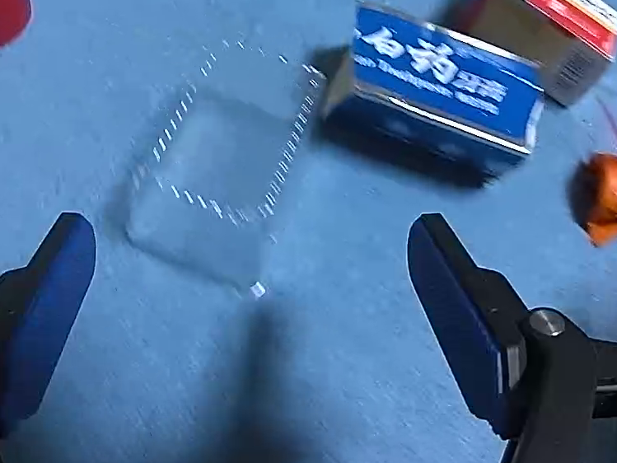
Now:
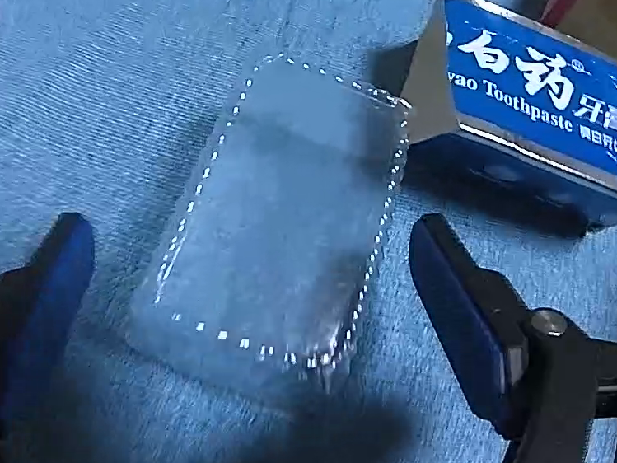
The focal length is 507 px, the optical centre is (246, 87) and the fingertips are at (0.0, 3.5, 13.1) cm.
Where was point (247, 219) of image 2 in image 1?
[208, 160]
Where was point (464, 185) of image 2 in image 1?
[374, 142]
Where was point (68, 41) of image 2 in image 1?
[86, 42]
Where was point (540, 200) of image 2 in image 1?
[435, 153]
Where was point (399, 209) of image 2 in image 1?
[323, 157]
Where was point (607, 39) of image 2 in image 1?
[512, 38]
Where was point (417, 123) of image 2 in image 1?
[335, 93]
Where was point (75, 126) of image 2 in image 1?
[90, 99]
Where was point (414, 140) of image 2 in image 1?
[333, 105]
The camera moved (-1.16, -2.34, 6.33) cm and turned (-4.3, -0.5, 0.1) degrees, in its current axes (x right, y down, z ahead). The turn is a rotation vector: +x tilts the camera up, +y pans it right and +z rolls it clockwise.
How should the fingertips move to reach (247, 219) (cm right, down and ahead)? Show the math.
Match in image 1: (208, 160)
Lens distortion: small
With the camera's turn undone = (208, 160) rotated by (4.3, 0.5, -0.1) degrees = (213, 122)
Shift in y = 122 - 219 = -97 px
Pixels from centre = 122 - 87 = 35 px
Depth = (focal length × move down - pixels from centre × move ahead) / shift = (507 × (-2.34) - 35 × 6.33) / (-97) = (-1186.38 - 221.55) / (-97) = -1407.93 / (-97) = 14.5 cm
Right of the camera = (x - centre x) × depth / focal length = (247 - 246) × 14.5 / 507 = 0.0 cm
Down from the camera = (y - centre y) × depth / focal length = (219 - 87) × 14.5 / 507 = 3.8 cm
From the fingertips = (right, down, depth) - fingertips = (0.0, 3.8, 14.5) - (0.0, 3.5, 13.1) = (0.0, 0.3, 1.4) cm
Between the fingers? maybe
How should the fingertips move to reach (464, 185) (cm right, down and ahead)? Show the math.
Match in image 1: (374, 142)
Lens distortion: too large to triangulate
Estimated depth ≈ 15.3 cm
Right of the camera ≈ 7.1 cm
Down from the camera ≈ 3.2 cm
From the fingertips = (right, down, depth) - fingertips = (7.1, 3.2, 15.3) - (0.0, 3.5, 13.1) = (7.1, -0.3, 2.2) cm
Between the fingers? no
